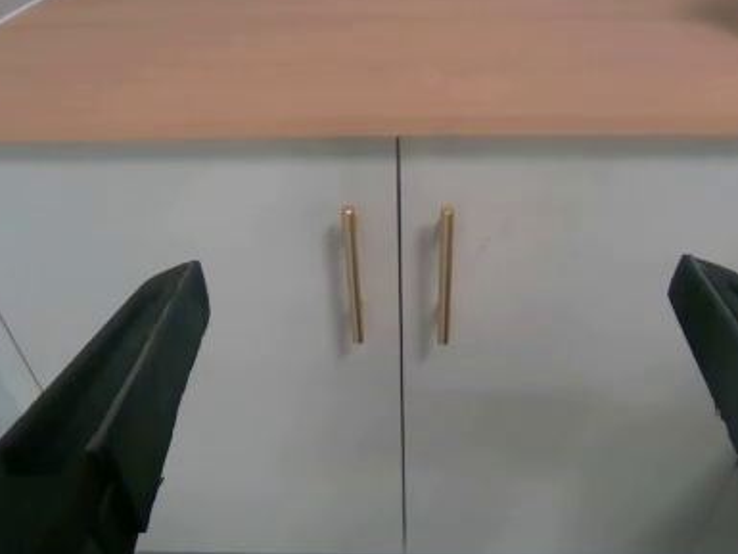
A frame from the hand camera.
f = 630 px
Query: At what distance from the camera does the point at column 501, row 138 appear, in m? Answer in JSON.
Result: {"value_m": 0.500}
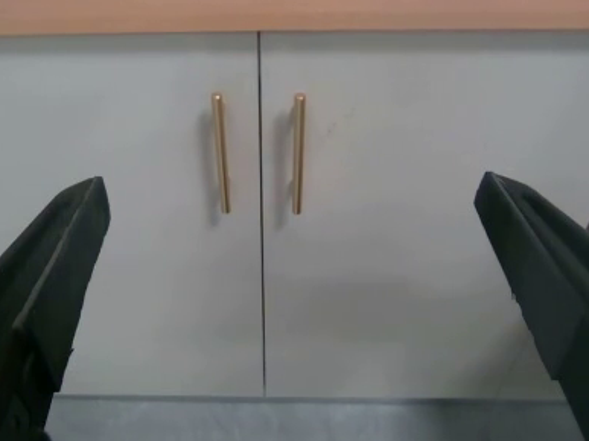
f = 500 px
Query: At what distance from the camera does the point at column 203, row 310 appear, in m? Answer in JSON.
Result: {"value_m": 0.748}
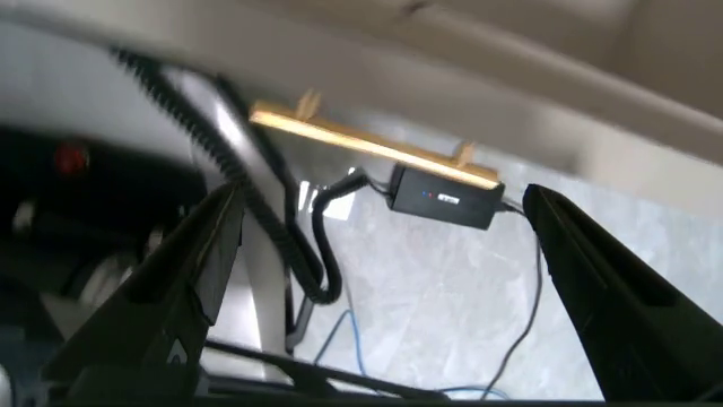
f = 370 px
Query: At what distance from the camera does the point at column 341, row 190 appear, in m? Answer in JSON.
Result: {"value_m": 0.705}
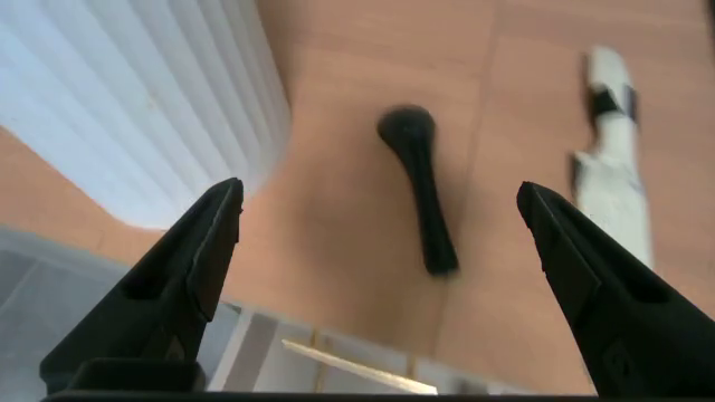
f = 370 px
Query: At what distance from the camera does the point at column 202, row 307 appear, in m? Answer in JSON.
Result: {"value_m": 0.087}
